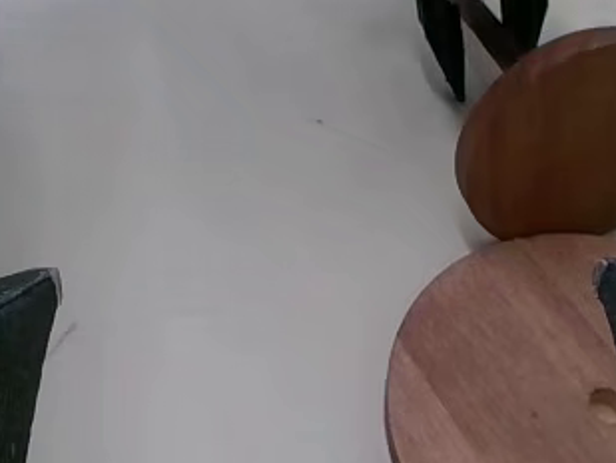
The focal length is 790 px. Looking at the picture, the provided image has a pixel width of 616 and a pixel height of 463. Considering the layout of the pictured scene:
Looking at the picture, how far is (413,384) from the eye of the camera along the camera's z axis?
0.26 meters

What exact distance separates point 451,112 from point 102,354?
7.29 inches

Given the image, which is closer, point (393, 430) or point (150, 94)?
point (393, 430)

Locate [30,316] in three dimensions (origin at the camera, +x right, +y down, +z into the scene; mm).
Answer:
(-32, 10, 89)

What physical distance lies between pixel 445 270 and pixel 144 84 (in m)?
0.17

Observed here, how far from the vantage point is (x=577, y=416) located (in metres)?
0.25

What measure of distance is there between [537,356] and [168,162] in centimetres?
16.9

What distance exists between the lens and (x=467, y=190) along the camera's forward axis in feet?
0.94

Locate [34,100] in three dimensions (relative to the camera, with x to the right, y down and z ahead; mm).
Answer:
(-131, -63, 368)

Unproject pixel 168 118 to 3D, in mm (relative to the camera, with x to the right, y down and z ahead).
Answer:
(-64, -52, 355)

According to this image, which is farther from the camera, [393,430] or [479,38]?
[479,38]

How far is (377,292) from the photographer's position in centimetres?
29.9

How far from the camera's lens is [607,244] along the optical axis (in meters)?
0.30

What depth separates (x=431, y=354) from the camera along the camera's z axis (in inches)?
10.49

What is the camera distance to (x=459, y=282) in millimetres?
284

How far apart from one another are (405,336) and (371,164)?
0.302 feet

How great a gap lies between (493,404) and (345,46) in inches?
7.78

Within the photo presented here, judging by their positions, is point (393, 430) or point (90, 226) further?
point (90, 226)

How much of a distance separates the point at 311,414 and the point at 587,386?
0.295ft

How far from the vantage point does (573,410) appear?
255 mm

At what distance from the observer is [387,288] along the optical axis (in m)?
0.30
